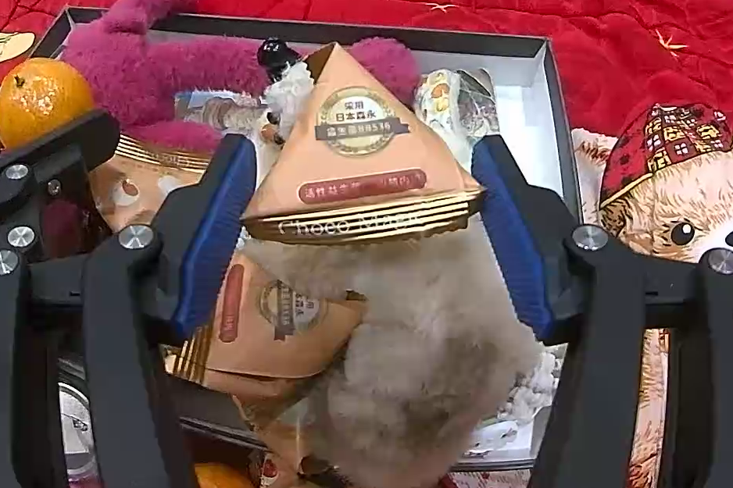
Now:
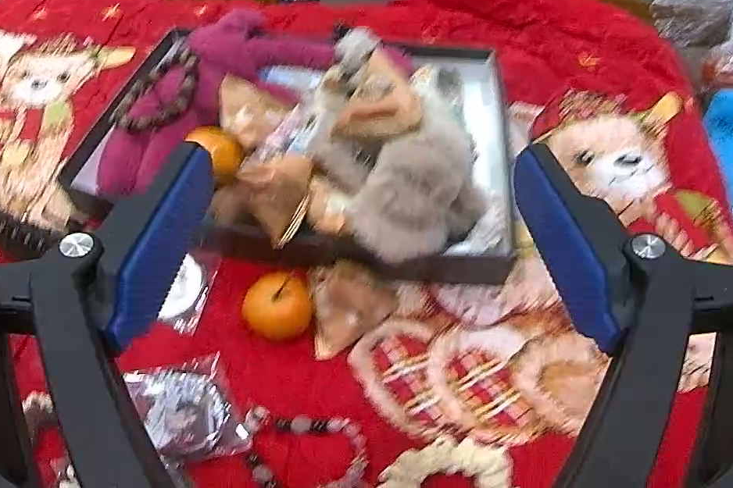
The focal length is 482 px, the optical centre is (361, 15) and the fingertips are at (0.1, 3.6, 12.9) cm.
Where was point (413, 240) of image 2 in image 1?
[419, 474]
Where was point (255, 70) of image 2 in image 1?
[156, 98]
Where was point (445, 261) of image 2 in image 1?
[469, 467]
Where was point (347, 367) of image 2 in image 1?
out of view
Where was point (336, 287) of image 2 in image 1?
out of view
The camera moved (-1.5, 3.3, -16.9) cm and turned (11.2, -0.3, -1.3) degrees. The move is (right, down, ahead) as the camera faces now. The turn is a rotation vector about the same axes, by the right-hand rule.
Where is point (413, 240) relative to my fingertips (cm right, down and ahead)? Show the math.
Same point in image 1: (419, 474)
Lens distortion: too large to triangulate
Depth ≈ 23.3 cm
Right of the camera ≈ 2.8 cm
Down from the camera ≈ 11.9 cm
From the fingertips = (right, down, depth) − fingertips = (2.8, 11.9, 23.3) − (0.1, 3.6, 12.9) = (2.7, 8.3, 10.4) cm
If I closed now, would that point be between the fingertips? no
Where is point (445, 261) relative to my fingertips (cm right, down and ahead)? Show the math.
Same point in image 1: (469, 467)
Lens distortion: too large to triangulate
Depth ≈ 24.1 cm
Right of the camera ≈ 4.7 cm
Down from the camera ≈ 13.8 cm
From the fingertips = (right, down, depth) − fingertips = (4.7, 13.8, 24.1) − (0.1, 3.6, 12.9) = (4.6, 10.2, 11.2) cm
If I closed now, would that point be between the fingertips? no
